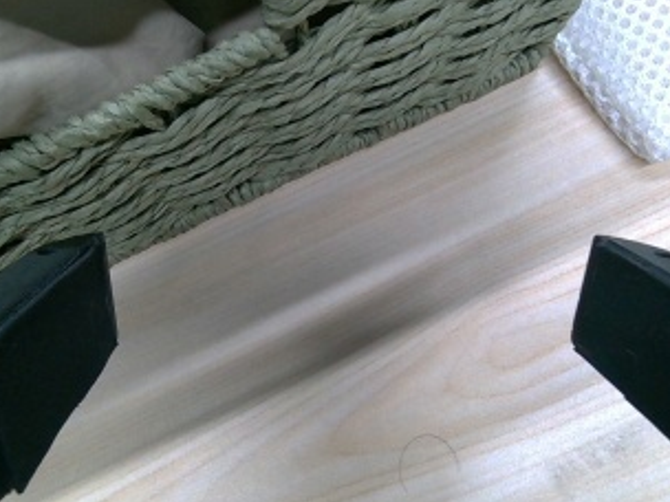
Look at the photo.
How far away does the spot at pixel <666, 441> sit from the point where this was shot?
Approx. 133 mm.
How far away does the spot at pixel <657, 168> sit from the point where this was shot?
Approx. 151 mm.
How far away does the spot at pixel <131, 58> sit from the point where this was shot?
Approx. 87 mm.
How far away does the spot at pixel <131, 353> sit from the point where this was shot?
Approx. 146 mm.
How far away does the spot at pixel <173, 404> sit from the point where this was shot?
Approx. 142 mm.
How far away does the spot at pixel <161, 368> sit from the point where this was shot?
Approx. 144 mm.
